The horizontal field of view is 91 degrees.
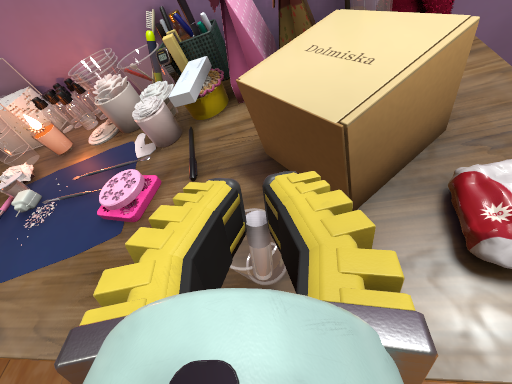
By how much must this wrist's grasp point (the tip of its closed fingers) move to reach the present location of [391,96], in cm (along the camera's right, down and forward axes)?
(9.2, -7.5, 5.0)

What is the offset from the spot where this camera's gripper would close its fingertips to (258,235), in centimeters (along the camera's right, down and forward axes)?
(0.2, 1.1, 0.9)

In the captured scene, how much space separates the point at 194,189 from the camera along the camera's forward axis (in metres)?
0.11

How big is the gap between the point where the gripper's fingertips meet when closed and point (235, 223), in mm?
10

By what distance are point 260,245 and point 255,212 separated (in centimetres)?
1.7

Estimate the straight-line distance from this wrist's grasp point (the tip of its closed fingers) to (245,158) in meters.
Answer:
0.22

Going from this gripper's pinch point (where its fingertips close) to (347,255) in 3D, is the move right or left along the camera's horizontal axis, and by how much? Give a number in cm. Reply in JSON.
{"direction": "right", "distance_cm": 2.6}

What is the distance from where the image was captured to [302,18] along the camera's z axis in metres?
0.33

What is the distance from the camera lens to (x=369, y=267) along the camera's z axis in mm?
65

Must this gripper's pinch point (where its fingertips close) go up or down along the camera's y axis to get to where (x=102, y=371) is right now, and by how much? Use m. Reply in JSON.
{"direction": "down", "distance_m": 0.019}

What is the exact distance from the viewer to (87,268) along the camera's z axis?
0.999 ft

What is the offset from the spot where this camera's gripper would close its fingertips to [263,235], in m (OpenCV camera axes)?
(0.005, 0.011, 0.009)

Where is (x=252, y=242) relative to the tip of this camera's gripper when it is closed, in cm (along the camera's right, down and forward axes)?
(-0.1, 1.5, 1.2)

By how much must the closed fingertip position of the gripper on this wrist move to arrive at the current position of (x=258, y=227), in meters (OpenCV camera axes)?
(0.002, 0.007, 0.006)

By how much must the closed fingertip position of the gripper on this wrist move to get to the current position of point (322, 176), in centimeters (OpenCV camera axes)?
(6.1, -2.5, 10.9)

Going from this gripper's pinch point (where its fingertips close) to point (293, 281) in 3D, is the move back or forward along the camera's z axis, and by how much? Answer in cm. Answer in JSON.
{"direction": "back", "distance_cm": 2.1}

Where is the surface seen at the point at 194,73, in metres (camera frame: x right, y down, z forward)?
(-0.096, -0.186, 0.392)

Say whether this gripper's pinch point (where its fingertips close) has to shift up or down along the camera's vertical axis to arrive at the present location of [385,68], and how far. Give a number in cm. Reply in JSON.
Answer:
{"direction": "up", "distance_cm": 9.8}
